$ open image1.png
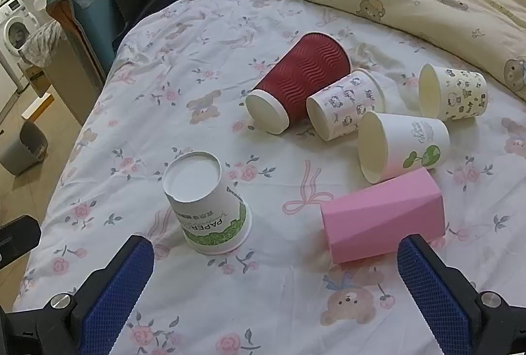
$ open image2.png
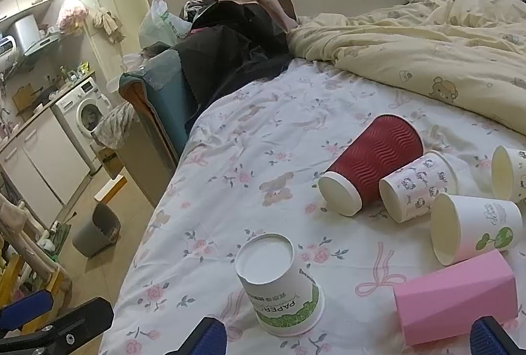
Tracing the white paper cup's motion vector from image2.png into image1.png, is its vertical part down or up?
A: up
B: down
A

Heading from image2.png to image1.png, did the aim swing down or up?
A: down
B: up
A

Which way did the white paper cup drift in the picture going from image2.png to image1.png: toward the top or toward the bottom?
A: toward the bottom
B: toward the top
B

